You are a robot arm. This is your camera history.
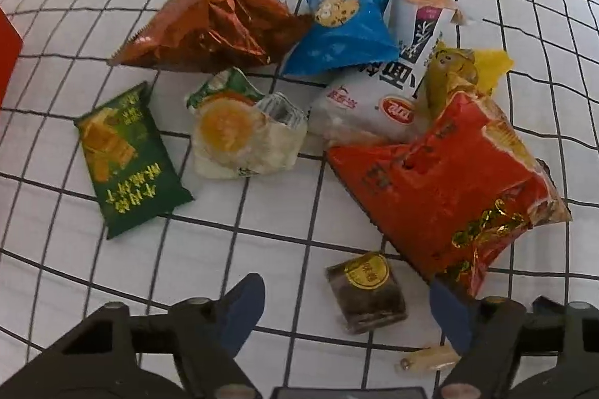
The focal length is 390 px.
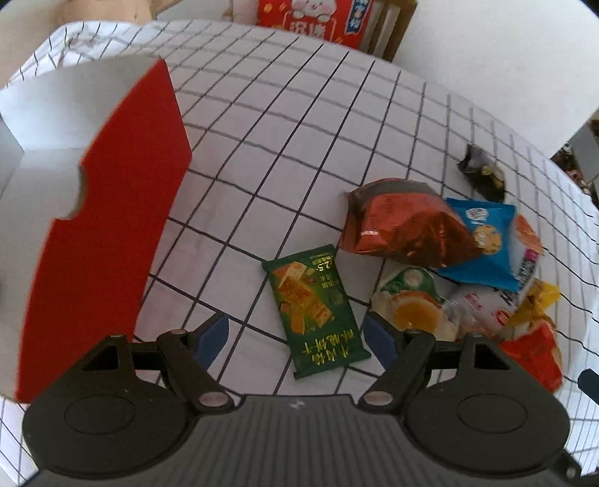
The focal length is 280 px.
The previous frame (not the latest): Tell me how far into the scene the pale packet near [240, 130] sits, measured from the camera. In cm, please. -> The pale packet near [240, 130] is at a depth of 17.2 cm.
